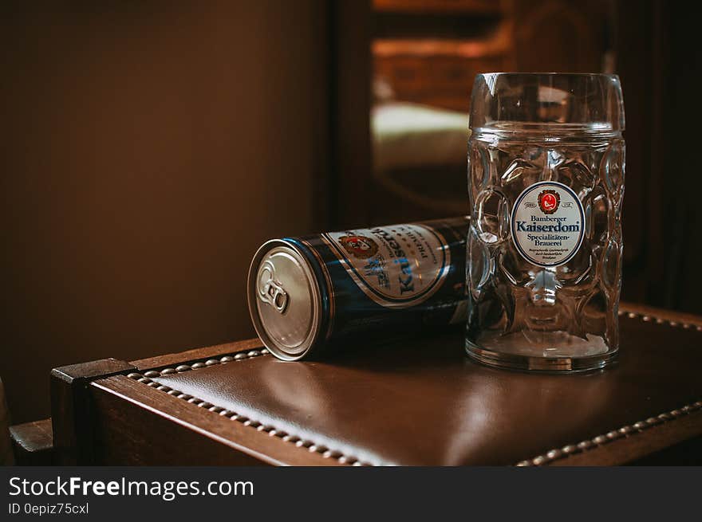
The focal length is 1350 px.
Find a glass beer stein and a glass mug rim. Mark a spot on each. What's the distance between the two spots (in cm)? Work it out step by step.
Glass beer stein: at (545, 221), depth: about 85.1 cm
Glass mug rim: at (547, 102), depth: about 86.1 cm
Offset across the image: about 7.6 cm
Depth offset = 86.1 - 85.1 = 1.0 cm
Distance = sqrt(offset across the image^2 + depth offset^2) = sqrt(7.6^2 + 1.0^2) = 7.7 cm
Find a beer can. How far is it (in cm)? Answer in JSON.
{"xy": [356, 285], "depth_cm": 90.0}
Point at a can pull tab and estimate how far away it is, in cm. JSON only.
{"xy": [272, 288], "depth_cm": 92.1}
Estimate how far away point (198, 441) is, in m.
0.787
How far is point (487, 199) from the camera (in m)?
0.889
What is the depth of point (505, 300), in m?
0.892
